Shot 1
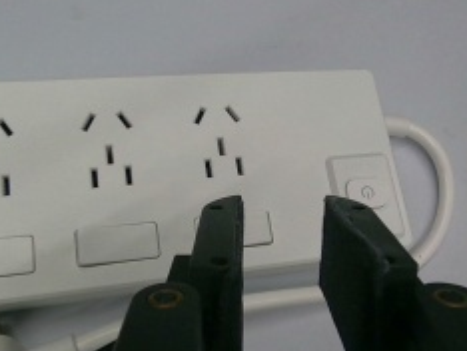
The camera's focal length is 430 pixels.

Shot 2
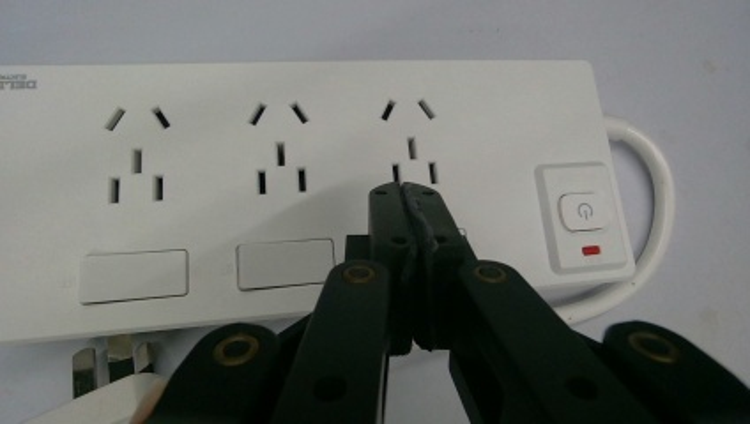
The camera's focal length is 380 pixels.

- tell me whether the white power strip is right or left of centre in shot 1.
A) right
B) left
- B
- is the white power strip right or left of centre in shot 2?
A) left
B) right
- A
